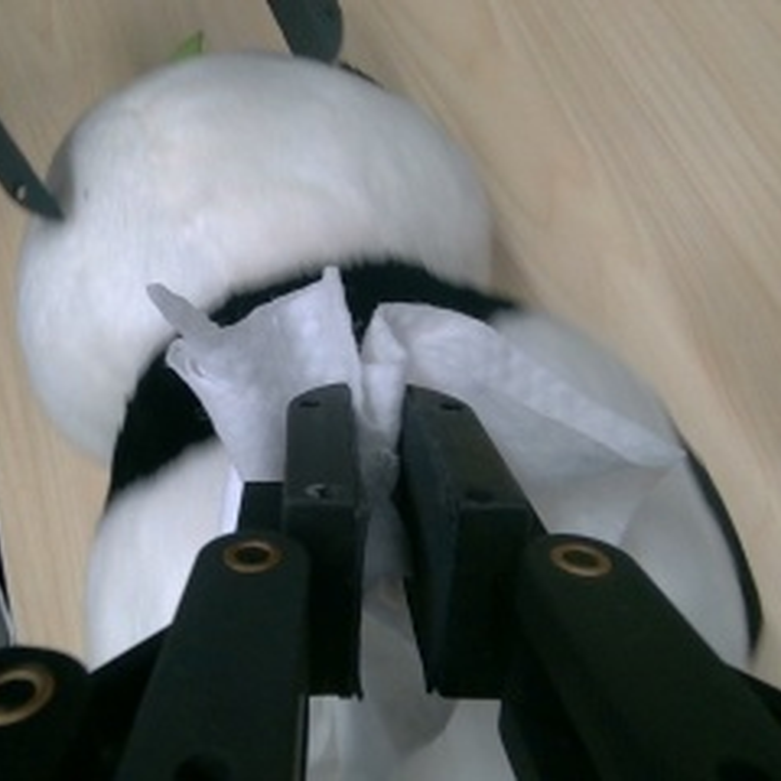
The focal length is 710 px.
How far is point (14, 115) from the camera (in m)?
0.34
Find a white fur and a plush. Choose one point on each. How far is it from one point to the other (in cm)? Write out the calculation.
White fur: at (252, 170), depth ≈ 16.1 cm
Plush: at (258, 268), depth ≈ 15.4 cm
Difference across the image ≈ 2.4 cm
Depth difference = 16.1 − 15.4 = 0.7 cm
Straight-line distance = √(difference across the image² + depth difference²) = √(2.4² + 0.7²) = 2.5 cm
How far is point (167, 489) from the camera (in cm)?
12.1
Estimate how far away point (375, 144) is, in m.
0.17
